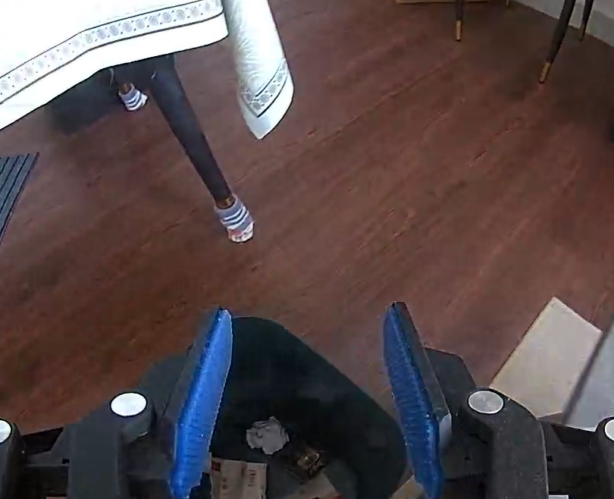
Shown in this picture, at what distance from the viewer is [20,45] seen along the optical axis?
13.27 inches

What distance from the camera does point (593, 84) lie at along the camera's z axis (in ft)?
3.588

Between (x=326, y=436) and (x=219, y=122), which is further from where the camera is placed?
(x=219, y=122)

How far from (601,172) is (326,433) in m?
0.823

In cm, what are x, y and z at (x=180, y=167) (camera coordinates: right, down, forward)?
(-27.3, -17.1, 96.2)

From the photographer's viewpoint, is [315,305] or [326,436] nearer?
[326,436]

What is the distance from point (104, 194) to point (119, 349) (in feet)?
1.225

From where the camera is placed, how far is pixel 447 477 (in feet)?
0.228

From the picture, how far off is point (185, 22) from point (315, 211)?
1.665 feet

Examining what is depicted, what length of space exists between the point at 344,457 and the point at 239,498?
0.495 ft

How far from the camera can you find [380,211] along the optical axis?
0.863 m

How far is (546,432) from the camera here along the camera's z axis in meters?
0.075

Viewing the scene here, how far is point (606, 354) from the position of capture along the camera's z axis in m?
0.143

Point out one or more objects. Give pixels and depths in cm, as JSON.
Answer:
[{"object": "dark green trash bin", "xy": [346, 388], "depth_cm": 40.4}]

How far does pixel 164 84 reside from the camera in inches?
22.44

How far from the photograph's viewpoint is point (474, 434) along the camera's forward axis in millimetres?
76

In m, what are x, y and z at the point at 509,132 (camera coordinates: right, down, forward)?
(0.471, -0.262, 0.985)

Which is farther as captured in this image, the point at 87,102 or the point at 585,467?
the point at 87,102
